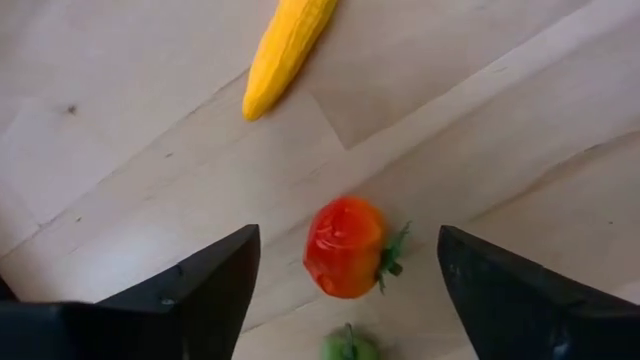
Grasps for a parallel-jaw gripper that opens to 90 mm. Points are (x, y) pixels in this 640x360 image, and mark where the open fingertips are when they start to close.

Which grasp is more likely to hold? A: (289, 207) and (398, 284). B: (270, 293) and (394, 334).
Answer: A

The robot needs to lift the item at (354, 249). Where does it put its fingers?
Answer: [[289, 213], [424, 255]]

